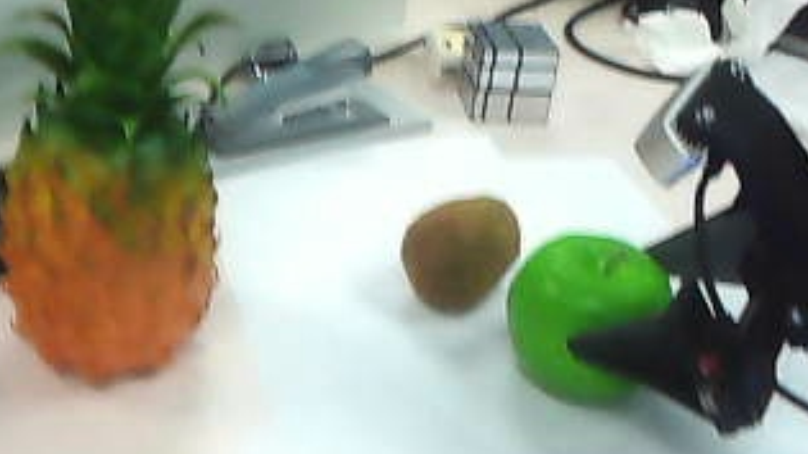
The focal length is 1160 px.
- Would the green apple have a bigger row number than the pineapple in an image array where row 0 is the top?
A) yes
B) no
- A)
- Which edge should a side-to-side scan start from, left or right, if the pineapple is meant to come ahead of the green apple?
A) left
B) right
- A)
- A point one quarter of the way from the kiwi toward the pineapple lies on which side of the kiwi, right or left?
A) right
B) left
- B)
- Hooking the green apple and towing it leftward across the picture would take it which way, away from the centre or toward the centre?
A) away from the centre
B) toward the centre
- B)
